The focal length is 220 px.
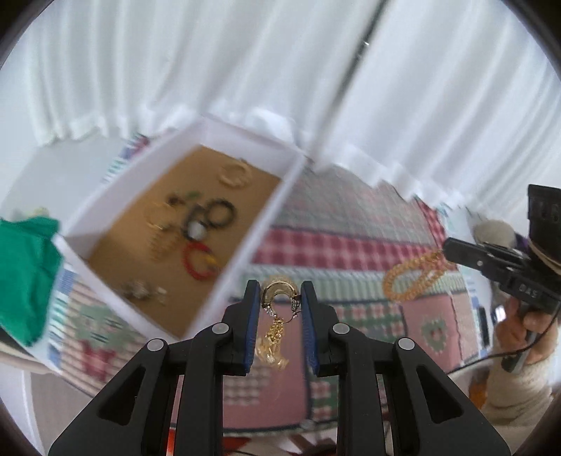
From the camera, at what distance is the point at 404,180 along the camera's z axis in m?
0.63

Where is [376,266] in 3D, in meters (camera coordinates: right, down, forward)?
(0.231, 0.081, 0.469)

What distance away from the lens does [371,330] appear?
1.231ft

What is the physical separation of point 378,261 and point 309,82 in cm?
49.2

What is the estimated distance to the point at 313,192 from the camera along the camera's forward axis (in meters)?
0.56

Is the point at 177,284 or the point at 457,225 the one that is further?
the point at 457,225

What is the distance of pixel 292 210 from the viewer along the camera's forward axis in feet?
1.64

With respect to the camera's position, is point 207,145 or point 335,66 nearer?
point 335,66

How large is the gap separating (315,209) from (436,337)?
46.2 cm

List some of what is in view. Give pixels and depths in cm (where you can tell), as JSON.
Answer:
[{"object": "white box", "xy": [245, 239]}, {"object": "green cloth", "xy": [25, 274]}, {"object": "patchwork checked cloth", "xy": [350, 245], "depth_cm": 48.4}, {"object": "gold earring", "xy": [278, 293]}]

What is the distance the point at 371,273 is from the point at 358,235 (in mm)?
102

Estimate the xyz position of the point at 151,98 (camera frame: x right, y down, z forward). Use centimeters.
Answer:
(-34.9, -36.6, 43.4)

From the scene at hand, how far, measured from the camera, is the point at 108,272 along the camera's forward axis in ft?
1.01

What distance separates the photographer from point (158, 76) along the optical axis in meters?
0.40

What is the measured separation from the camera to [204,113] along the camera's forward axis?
0.49 metres

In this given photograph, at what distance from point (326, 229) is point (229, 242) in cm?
22.4

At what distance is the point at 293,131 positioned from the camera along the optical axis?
601mm

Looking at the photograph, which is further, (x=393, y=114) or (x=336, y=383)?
(x=393, y=114)
